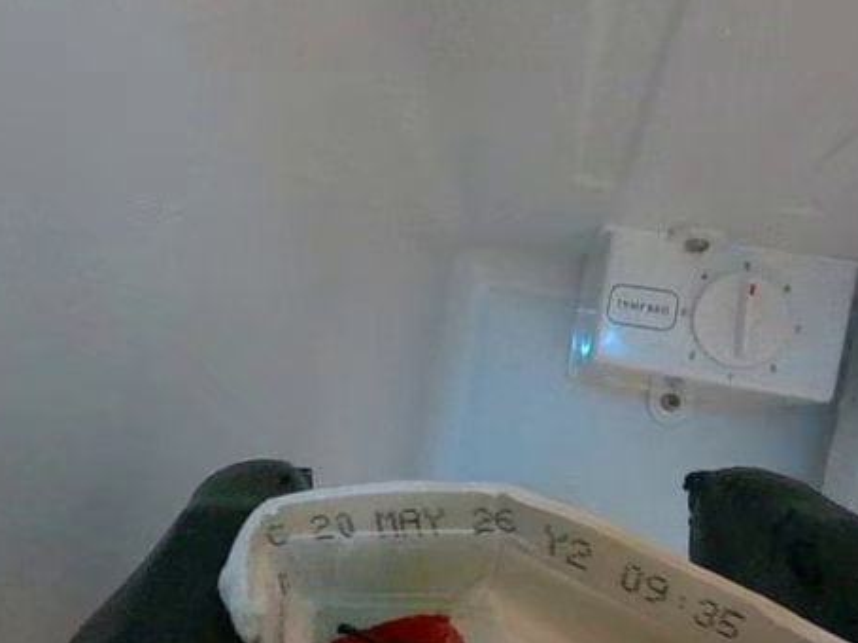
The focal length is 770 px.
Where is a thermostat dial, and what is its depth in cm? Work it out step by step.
Location: (730, 316)
Opposite edges: (694, 333), (787, 308)
Size in the image = sqrt((787 - 694)^2 + (333 - 308)^2) = 96 px
Physical size ≈ 3.2 cm
Distance from the camera = focal length * physical size / size in the image = 770 * 3.2 / 96 = 25.7 cm
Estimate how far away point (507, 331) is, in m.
0.308
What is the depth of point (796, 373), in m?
0.260
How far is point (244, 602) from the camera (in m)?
0.062
